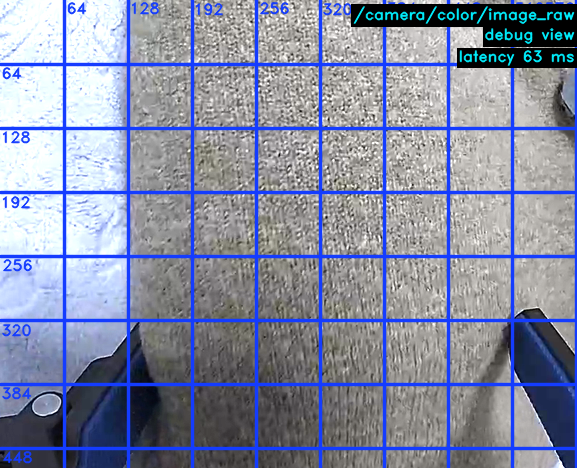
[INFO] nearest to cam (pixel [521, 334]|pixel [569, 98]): Pixel [521, 334].
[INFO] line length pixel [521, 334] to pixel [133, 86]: 4.5 inches.
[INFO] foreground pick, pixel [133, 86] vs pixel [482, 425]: Pixel [133, 86].
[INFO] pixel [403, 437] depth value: 3.8 inches.
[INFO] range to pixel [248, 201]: 3.3 inches.
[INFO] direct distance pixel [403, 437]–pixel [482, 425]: 1.3 inches.
